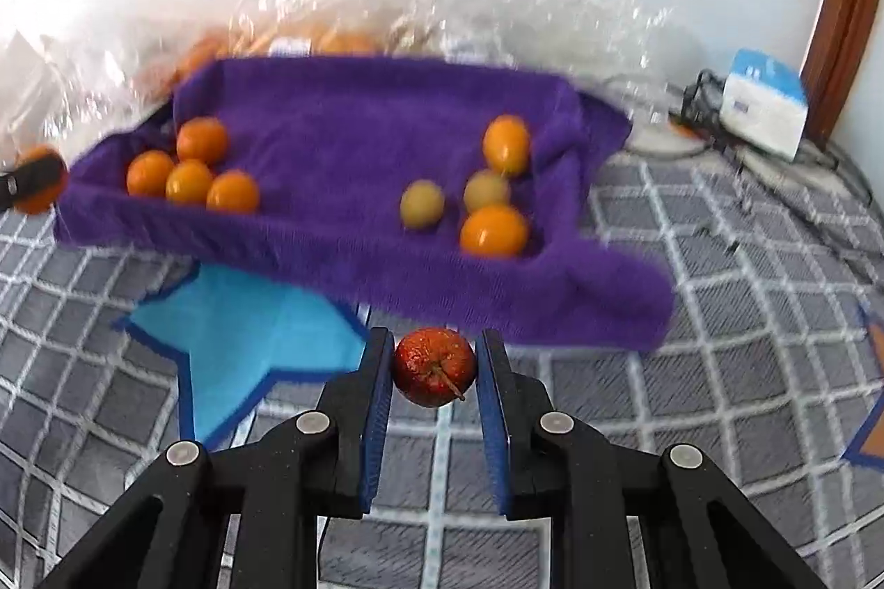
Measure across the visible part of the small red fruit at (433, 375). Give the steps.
Physical size: about 2.1 cm
Endpoints: (431, 407), (438, 327)
Apparent size = sqrt((438 - 431)^2 + (407 - 327)^2) = 80 px
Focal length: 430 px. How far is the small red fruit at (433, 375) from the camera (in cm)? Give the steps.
Depth = focal length * physical size / apparent size = 430 * 2.1 / 80 = 11.3 cm
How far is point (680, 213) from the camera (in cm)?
24.2
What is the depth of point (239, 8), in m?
0.39
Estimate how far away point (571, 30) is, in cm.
36.5
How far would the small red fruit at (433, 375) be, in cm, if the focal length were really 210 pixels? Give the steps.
Depth = focal length * physical size / apparent size = 210 * 2.1 / 80 = 5.5 cm
